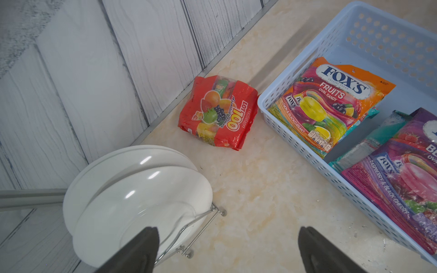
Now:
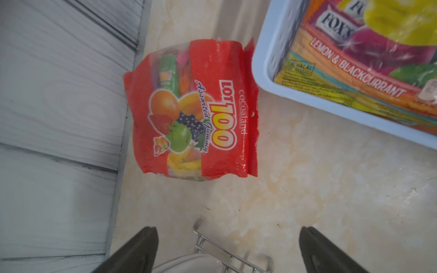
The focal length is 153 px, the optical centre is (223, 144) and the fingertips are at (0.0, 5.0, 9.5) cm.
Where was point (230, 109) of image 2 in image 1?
[241, 115]
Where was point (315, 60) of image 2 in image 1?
[281, 109]
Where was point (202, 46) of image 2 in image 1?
[241, 84]
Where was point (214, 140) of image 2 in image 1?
[228, 124]
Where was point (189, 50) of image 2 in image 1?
[235, 83]
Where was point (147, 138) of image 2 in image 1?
[193, 109]
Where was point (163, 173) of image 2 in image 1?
[192, 129]
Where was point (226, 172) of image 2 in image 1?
[227, 140]
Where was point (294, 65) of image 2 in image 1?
[274, 108]
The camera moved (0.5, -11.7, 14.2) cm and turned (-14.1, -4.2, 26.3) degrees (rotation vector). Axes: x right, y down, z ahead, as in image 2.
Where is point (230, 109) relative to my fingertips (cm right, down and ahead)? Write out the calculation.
In image 1: (241, 115)
Lens distortion: small
With the camera's turn undone = (241, 115) rotated by (14.1, 4.2, -26.3) degrees = (229, 66)
Parallax in y = 66 − 109 = -43 px
Pixels from centre = 66 − 144 = -78 px
Depth = (focal length × move down − pixels from centre × move ahead) ÷ parallax = (153 × (-11.7) − (-78) × 14.2) ÷ (-43) = (-1790.1 − (-1107.6)) ÷ (-43) = -682.5 ÷ (-43) = 15.9 cm
Right of the camera ≈ 0.7 cm
Down from the camera ≈ -3.3 cm
Offset = (right, down, depth) − fingertips = (0.7, -3.3, 15.9) − (0.0, 5.0, 9.5) = (0.7, -8.3, 6.4) cm
Would closing now pinch that exact spot? no
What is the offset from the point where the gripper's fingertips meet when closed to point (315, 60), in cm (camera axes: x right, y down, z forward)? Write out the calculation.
In image 1: (281, 109)
Lens distortion: small
With the camera's turn undone = (281, 109) rotated by (14.1, 4.2, -26.3) degrees = (267, 36)
Parallax in x = 267 − 315 = -48 px
Pixels from centre = 267 − 223 = 44 px
Depth = (focal length × move right − pixels from centre × move ahead) ÷ parallax = (153 × 0.5 − 44 × 14.2) ÷ (-48) = (76.5 − 624.8) ÷ (-48) = -548.3 ÷ (-48) = 11.4 cm
Right of the camera ≈ 6.8 cm
Down from the camera ≈ -5.9 cm
Offset = (right, down, depth) − fingertips = (6.8, -5.9, 11.4) − (0.0, 5.0, 9.5) = (6.8, -10.9, 1.9) cm
Would closing now pinch that exact spot? no
